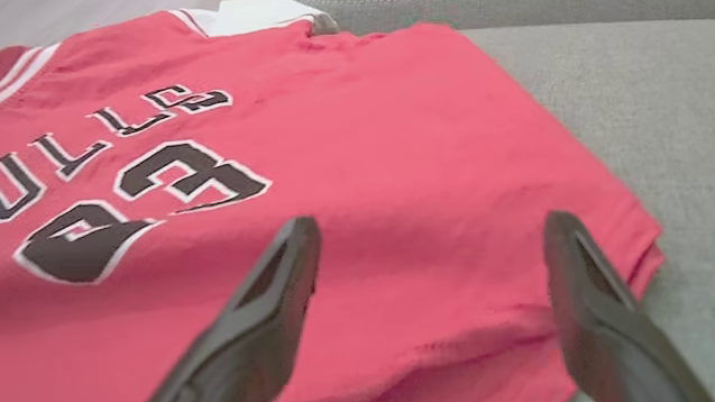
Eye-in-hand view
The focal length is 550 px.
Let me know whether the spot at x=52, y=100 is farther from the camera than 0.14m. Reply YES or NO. YES.
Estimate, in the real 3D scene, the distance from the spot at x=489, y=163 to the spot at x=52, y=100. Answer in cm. Roughly 27.7cm in a straight line.
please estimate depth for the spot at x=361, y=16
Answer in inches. Around 20.8in.
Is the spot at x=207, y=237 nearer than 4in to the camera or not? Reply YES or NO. NO.
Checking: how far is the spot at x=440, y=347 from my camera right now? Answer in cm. Around 15.4cm.
